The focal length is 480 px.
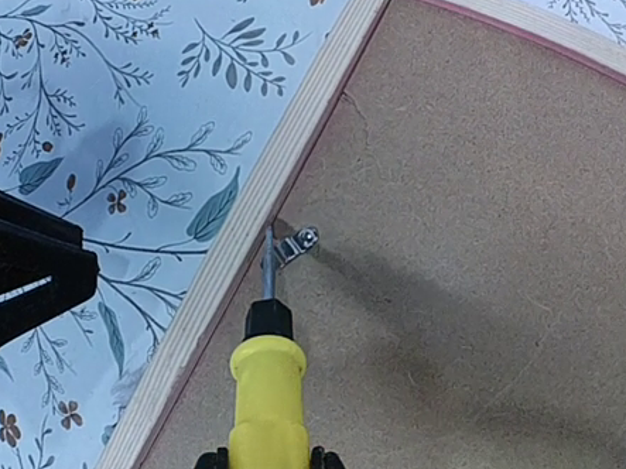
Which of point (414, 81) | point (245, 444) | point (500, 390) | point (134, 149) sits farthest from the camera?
point (134, 149)

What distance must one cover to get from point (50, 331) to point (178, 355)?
8.4 centimetres

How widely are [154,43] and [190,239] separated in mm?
108

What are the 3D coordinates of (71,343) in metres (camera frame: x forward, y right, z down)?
(0.200, -0.111, 0.052)

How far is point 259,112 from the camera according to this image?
20.4cm

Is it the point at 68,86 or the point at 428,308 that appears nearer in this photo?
the point at 428,308

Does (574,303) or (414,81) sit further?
(414,81)

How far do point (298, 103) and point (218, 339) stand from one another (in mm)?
94

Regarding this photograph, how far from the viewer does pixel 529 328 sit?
151 millimetres

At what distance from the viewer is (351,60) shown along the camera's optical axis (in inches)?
7.01

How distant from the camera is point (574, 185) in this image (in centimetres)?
15.7

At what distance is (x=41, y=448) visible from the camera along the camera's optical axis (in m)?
0.192

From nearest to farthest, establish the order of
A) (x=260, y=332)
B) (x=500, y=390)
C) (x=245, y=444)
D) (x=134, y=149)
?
(x=245, y=444) < (x=260, y=332) < (x=500, y=390) < (x=134, y=149)

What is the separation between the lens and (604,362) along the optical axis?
14.3cm

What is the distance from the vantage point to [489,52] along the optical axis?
0.173 m

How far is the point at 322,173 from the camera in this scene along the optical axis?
17.8 centimetres

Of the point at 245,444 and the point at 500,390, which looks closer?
the point at 245,444

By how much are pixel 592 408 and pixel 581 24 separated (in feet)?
0.524

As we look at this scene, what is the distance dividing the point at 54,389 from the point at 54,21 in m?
0.217

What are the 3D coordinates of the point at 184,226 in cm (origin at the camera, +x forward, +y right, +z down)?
(20.0, -5.5, -0.3)

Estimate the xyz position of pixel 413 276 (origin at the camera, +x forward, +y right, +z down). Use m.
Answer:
(0.163, 0.035, 0.014)

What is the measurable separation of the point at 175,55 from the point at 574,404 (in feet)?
0.750

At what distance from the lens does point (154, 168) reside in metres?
0.209
